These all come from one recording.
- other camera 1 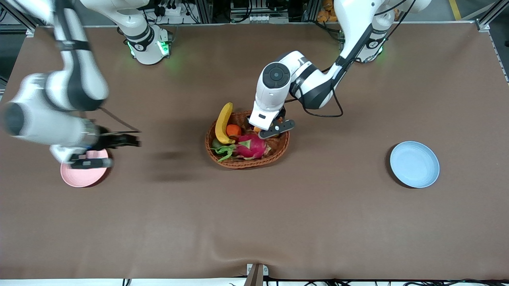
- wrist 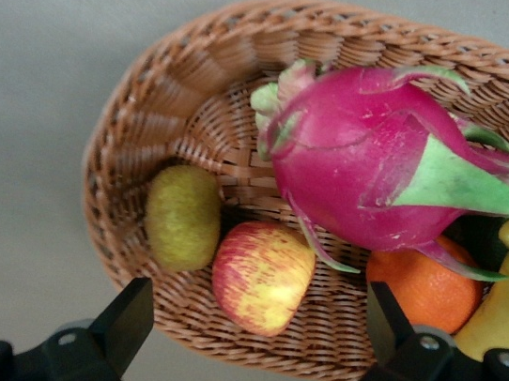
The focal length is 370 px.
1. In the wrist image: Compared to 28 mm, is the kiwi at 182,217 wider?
Yes
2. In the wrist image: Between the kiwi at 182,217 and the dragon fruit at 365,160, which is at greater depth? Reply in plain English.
My answer is the kiwi.
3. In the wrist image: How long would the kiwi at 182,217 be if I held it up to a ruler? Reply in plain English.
Probably 64 mm.
